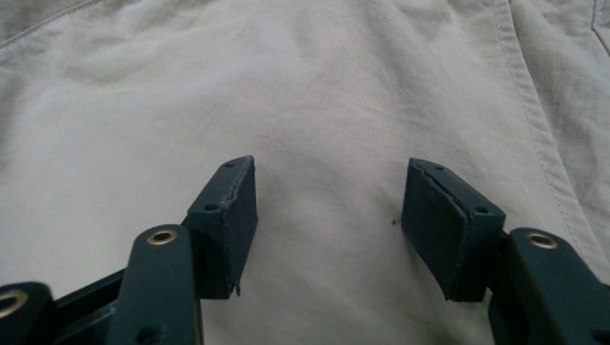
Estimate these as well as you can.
Which is the far one, the point at x=430, y=316 or the point at x=239, y=78? The point at x=239, y=78
Depth to the point at x=245, y=107, please. Roughly 134 mm
Ranking the point at x=287, y=219 and the point at x=205, y=131 by distance from the camera, which comes out farther? The point at x=205, y=131
So how far away from us is the point at x=417, y=105 in this picture? Roughly 129 mm
